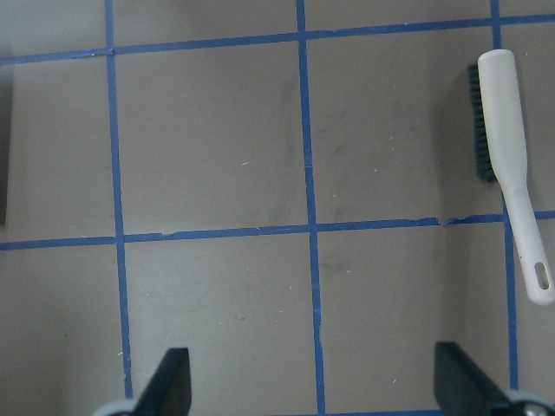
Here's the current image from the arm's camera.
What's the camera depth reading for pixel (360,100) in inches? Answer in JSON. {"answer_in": 19.3}
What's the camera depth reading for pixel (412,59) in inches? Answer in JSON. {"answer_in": 19.1}
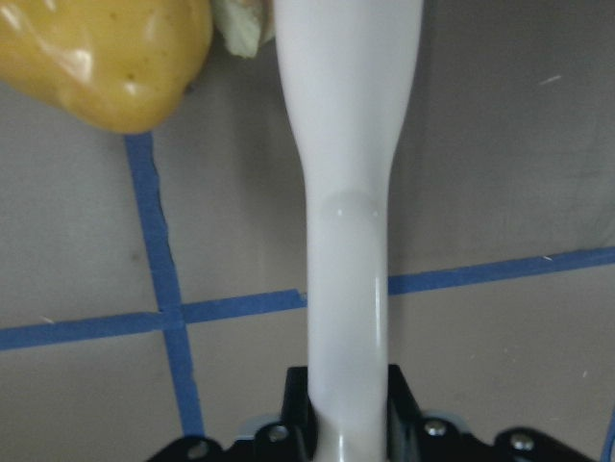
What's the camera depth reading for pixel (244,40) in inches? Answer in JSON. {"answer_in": 5.9}
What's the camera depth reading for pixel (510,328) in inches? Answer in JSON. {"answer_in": 8.9}
